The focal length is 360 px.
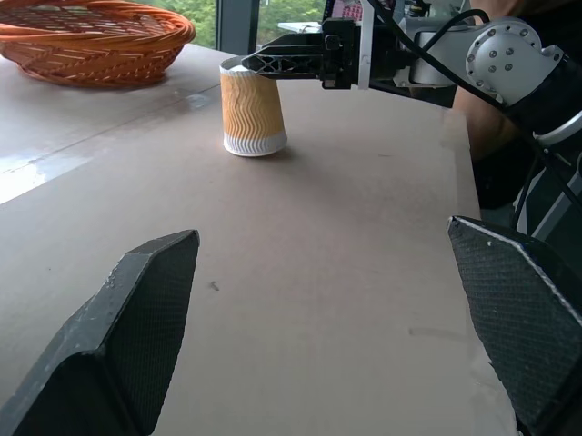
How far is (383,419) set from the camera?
173 millimetres

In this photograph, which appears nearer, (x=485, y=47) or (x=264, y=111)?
(x=485, y=47)

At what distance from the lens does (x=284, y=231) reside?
283 millimetres

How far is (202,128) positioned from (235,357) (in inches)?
11.52

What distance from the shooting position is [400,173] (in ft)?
1.29

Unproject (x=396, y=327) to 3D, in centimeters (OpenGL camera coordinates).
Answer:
(6.5, -6.6, -22.0)

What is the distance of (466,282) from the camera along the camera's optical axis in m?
0.10

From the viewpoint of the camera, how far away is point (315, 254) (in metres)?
0.26

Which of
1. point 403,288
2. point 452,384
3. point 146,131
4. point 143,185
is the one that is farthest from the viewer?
point 146,131

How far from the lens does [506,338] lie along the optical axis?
0.08 metres

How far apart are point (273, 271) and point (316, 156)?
7.44 inches

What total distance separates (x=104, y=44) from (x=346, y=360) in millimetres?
423

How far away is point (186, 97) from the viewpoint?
0.48 m

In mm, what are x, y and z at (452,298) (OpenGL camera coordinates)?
(111, -55, -246)

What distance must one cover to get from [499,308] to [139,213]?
0.831 ft

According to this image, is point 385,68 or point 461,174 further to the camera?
point 461,174

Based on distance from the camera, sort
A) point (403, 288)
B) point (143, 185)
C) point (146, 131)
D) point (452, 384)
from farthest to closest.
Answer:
point (146, 131)
point (143, 185)
point (403, 288)
point (452, 384)

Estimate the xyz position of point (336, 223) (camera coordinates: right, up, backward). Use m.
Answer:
(0.038, -0.004, -0.300)

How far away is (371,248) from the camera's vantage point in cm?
28.0

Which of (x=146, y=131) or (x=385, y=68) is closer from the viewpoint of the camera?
(x=385, y=68)

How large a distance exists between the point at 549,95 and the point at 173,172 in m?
0.32

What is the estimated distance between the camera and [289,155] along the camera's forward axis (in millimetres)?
390

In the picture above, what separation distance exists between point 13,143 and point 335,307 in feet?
1.06
